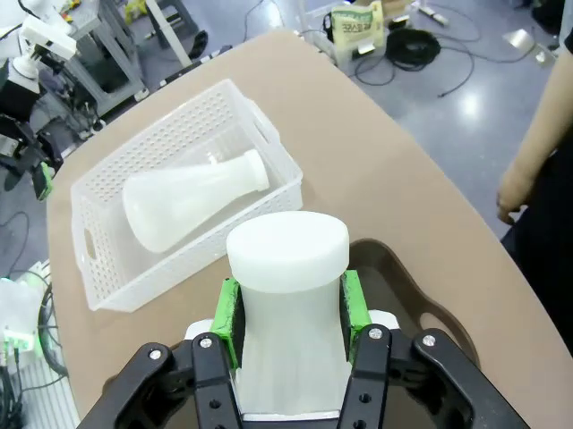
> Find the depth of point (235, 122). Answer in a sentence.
The camera sees point (235, 122) at a depth of 469 mm.
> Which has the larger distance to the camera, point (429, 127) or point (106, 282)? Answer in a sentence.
As for point (429, 127) and point (106, 282), the farther away is point (429, 127).
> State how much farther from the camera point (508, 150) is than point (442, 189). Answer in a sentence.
The additional distance from the camera to point (508, 150), beyond point (442, 189), is 939 mm.
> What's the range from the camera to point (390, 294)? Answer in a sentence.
The estimated depth of point (390, 294) from the camera is 324 mm.
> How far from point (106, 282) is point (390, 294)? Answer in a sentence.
In the real scene, point (390, 294) and point (106, 282) are separated by 342 mm, point to point.
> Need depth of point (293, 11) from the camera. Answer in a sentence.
The distance from the camera to point (293, 11) is 2146 mm.
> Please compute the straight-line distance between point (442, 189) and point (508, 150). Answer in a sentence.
Between point (442, 189) and point (508, 150), the distance is 1330 mm.
